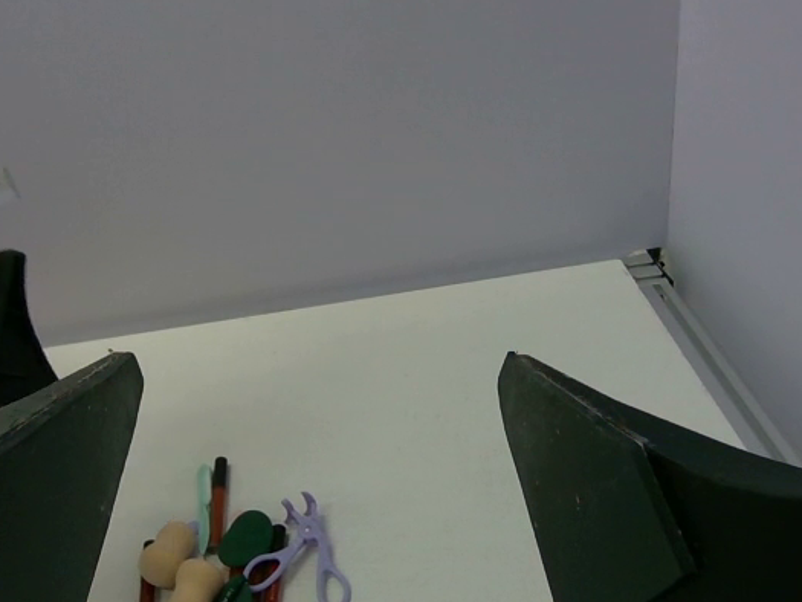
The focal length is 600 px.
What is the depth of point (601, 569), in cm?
9.5
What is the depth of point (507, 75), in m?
0.654
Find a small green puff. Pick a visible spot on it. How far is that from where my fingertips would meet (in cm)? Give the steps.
Where the fingertips would meet: pixel (315, 366), depth: about 14.9 cm
Small green puff: pixel (248, 540), depth: about 49.9 cm
Ahead = object depth - fingertip depth = 49.9 - 14.9 = 35.0 cm
Right of the fingertips: about -5.6 cm
Down from the fingertips: about 19.4 cm
Straight-line distance = sqrt(ahead^2 + right^2 + down^2) = sqrt(35.0^2 + (-5.6)^2 + 19.4^2) = 40.4 cm
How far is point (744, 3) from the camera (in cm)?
49.8
